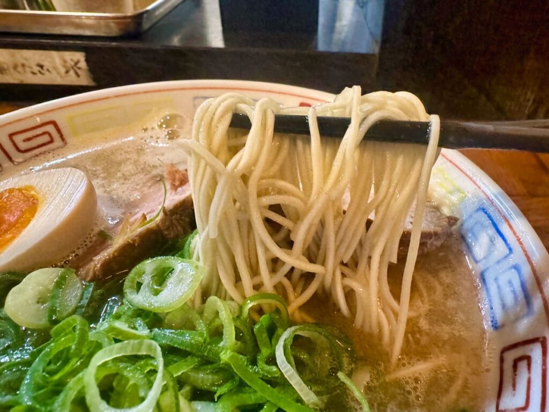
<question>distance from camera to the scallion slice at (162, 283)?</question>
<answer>Roughly 19.0 centimetres from the viewpoint.</answer>
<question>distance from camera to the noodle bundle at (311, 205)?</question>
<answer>Roughly 17.5 centimetres from the viewpoint.</answer>
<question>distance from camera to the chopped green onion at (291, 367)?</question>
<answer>Roughly 16.7 centimetres from the viewpoint.</answer>
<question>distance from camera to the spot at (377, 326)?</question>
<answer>Roughly 19.1 centimetres from the viewpoint.</answer>
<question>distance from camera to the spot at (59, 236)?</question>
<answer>Roughly 21.1 centimetres from the viewpoint.</answer>
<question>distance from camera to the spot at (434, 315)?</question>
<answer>Roughly 20.3 centimetres from the viewpoint.</answer>
